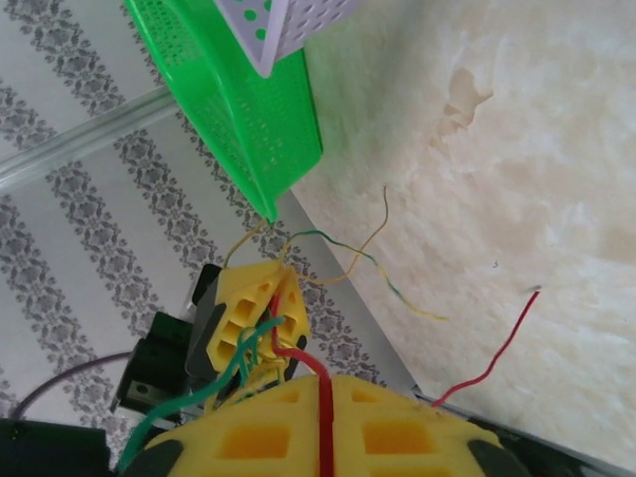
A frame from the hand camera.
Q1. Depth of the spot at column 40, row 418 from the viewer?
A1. 0.683 m

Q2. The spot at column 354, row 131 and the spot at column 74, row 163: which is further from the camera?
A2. the spot at column 74, row 163

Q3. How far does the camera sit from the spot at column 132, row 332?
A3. 0.737 m

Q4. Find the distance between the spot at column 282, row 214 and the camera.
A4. 0.813 m

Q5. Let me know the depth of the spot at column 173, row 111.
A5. 0.833 m

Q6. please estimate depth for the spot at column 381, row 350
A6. 0.773 m

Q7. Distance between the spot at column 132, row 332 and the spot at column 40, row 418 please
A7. 0.189 m

